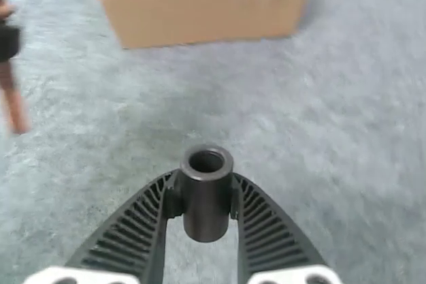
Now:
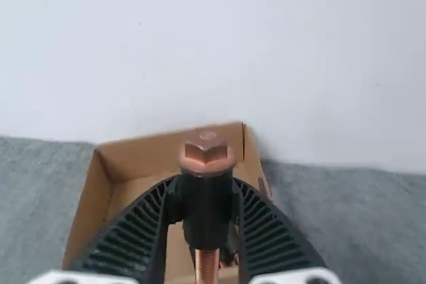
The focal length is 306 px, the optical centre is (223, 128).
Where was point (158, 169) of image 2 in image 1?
out of view
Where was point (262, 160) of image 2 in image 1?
out of view
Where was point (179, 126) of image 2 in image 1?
out of view
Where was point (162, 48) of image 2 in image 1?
out of view
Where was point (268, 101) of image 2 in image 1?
out of view
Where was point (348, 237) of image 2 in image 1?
[361, 6]
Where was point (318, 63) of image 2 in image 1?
out of view
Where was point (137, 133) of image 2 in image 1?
out of view
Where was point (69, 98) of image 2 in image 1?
out of view
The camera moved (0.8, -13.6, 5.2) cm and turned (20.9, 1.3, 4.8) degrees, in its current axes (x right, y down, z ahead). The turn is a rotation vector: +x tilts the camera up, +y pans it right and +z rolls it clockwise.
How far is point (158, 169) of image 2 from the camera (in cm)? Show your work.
Same point in image 1: out of view, so can't triangulate
Depth by eye ≈ 41.9 cm
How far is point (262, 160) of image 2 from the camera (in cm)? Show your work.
Same point in image 1: out of view, so can't triangulate
Depth by eye ≈ 43.8 cm
